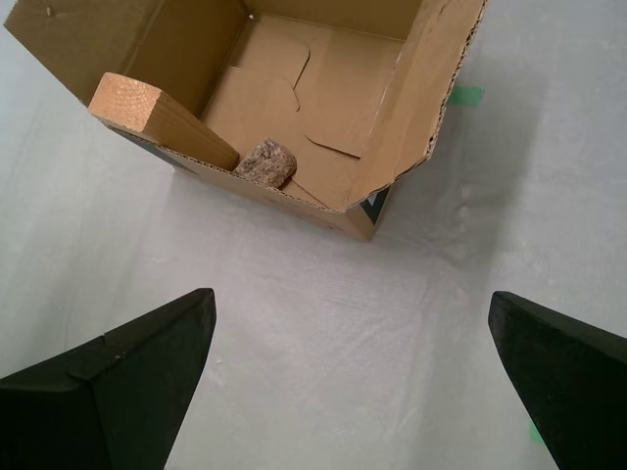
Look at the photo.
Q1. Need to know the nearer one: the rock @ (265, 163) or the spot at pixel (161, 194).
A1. The rock @ (265, 163)

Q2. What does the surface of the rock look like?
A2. Rough and speckled brown.

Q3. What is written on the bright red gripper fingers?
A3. The gripper fingers are black, not red, with no visible writing.

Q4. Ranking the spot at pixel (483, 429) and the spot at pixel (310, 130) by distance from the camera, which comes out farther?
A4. The spot at pixel (310, 130)

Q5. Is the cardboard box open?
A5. Yes, it's open.

